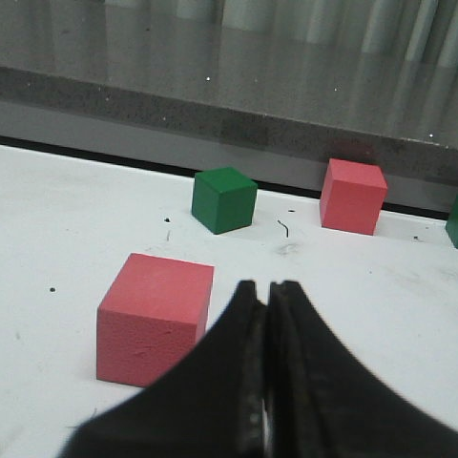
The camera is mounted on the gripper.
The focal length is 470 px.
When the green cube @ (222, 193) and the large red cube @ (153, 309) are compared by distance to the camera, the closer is the large red cube.
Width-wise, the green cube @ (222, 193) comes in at 63mm.
